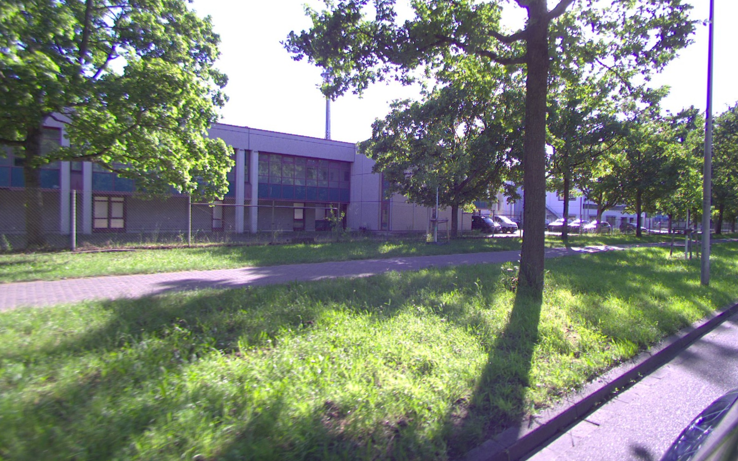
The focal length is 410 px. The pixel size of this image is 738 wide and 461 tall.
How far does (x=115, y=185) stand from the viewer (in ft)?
89.0

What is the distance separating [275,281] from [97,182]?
2517 centimetres

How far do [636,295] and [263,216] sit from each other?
104 feet

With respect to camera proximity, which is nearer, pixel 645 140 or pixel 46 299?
pixel 46 299

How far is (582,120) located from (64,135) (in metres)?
21.9

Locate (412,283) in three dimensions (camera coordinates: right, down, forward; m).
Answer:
(0.80, 0.94, 7.67)

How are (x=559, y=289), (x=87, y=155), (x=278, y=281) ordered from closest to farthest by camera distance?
(x=559, y=289)
(x=278, y=281)
(x=87, y=155)

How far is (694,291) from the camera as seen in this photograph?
25.3ft

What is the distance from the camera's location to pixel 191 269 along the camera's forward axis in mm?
8850

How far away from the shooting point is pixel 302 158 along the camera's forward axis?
124 ft

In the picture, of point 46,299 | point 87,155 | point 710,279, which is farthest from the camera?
point 87,155

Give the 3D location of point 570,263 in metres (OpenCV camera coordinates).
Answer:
(5.78, 0.92, 11.77)

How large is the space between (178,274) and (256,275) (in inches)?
58.9

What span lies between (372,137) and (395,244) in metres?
12.3

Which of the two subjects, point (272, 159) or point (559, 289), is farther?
point (272, 159)

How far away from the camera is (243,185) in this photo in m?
31.5

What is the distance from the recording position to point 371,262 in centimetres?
1111

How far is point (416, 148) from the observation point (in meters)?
22.9

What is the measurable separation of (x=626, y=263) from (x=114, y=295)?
13.1 m

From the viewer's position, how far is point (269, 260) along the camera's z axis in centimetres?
1036

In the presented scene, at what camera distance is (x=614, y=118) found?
2012 centimetres

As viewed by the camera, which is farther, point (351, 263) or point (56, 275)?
point (351, 263)

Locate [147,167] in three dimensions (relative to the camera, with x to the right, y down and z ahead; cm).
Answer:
(-705, -195, 1309)
